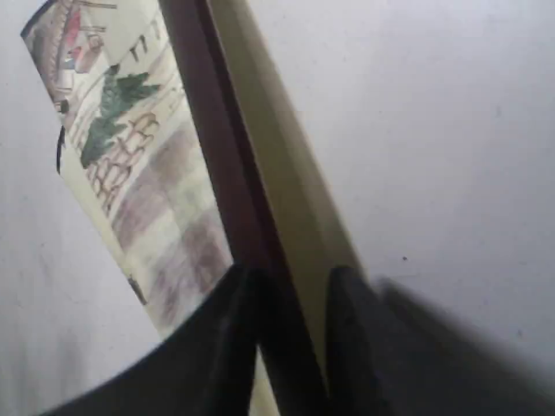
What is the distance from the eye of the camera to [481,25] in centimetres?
9.1

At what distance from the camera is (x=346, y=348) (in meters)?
0.093

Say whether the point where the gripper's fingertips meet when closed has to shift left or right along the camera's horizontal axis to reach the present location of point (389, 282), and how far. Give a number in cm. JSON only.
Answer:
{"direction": "right", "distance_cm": 2.1}

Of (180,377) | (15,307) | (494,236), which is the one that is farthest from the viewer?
(15,307)

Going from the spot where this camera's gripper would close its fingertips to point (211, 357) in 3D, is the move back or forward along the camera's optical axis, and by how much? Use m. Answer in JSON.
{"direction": "back", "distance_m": 0.044}

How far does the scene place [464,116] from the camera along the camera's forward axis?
0.319ft

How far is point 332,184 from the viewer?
4.89 inches

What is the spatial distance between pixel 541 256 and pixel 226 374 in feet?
0.191

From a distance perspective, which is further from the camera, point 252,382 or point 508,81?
point 252,382

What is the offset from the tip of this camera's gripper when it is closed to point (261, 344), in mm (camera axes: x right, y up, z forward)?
(-7, -6, -8)

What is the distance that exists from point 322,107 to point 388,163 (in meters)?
0.022

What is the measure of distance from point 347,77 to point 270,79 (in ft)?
0.081

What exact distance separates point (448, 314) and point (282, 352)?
1.37 inches

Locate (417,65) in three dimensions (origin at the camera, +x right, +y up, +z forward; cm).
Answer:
(2.8, 2.8, 10.2)

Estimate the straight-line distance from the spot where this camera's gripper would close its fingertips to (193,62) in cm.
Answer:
6.4

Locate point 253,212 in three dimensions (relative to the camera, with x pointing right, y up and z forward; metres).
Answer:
(-0.005, -0.001, 0.118)

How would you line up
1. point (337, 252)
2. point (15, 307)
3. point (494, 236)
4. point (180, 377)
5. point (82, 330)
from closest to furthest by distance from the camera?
point (180, 377)
point (494, 236)
point (337, 252)
point (82, 330)
point (15, 307)

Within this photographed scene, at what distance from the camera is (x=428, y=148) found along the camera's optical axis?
0.344 ft

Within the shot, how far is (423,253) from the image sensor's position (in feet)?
0.359

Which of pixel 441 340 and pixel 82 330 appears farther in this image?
pixel 82 330

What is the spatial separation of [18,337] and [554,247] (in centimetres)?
32.9

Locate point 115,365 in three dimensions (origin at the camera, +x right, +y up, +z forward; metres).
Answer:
(-0.069, -0.067, 0.233)

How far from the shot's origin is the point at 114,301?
8.86 inches

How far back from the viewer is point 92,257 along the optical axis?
0.234 m

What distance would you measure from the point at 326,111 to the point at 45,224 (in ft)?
0.659

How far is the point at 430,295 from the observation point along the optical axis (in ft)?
0.359

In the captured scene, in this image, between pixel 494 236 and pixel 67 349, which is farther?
pixel 67 349
